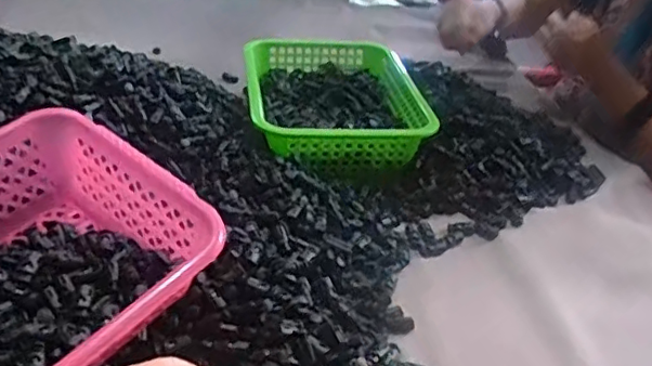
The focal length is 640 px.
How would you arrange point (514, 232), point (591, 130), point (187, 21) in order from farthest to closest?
point (187, 21) > point (591, 130) > point (514, 232)

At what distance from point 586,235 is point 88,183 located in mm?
526

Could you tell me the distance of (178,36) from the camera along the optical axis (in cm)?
129.5

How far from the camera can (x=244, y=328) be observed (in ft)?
1.67

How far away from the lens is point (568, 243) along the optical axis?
0.71 m

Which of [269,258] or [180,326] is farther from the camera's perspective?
[269,258]

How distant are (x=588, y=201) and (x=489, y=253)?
0.20m

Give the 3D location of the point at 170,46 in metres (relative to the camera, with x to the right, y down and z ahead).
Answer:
(-0.307, -0.271, 1.261)

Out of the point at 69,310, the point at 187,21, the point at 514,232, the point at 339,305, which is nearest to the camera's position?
the point at 69,310

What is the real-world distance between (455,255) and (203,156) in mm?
290

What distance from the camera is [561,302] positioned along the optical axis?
2.054 feet

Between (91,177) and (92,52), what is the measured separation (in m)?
0.25

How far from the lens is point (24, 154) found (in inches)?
21.29

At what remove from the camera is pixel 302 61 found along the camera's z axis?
99.3 centimetres

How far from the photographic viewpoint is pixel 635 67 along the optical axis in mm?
1097

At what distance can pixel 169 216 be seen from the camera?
507 mm

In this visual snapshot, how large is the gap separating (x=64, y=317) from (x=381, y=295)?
10.75 inches

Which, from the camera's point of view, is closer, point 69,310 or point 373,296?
point 69,310

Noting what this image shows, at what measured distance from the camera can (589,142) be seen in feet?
3.09

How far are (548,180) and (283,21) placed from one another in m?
0.76

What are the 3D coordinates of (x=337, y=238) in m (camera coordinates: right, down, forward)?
(0.011, 0.054, 0.622)

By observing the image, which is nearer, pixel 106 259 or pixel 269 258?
pixel 106 259

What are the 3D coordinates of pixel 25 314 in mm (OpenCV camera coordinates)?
(-215, 94, 456)
